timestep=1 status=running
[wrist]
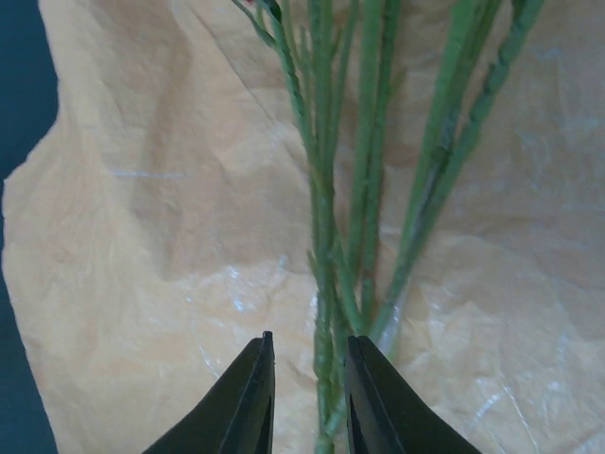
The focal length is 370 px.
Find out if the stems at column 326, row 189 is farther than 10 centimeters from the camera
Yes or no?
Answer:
Yes.
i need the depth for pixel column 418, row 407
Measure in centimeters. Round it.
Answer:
6 centimeters.
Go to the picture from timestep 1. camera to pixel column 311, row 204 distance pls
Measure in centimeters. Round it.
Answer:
16 centimeters.
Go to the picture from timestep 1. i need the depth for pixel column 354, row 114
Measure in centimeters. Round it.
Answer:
16 centimeters.
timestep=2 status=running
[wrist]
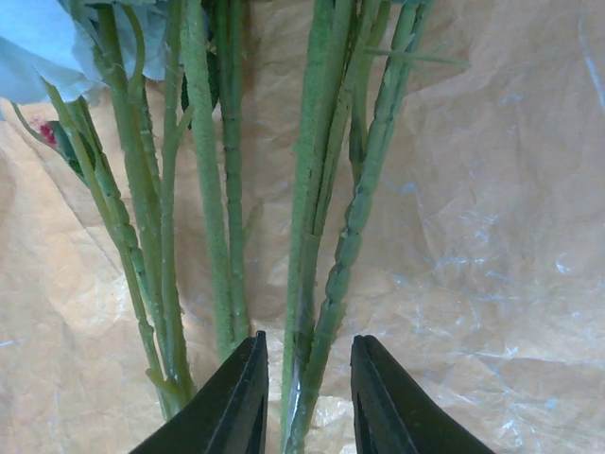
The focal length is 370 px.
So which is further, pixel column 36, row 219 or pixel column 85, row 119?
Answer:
Pixel column 36, row 219.
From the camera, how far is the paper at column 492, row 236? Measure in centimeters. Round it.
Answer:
11 centimeters.
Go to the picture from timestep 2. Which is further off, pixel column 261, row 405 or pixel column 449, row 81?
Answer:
Pixel column 449, row 81.
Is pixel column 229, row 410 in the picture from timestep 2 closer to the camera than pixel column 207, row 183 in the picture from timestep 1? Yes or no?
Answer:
Yes.
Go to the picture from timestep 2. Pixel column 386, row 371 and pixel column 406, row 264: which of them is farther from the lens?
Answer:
Pixel column 406, row 264.
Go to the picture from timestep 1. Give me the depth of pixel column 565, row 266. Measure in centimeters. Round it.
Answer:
13 centimeters.
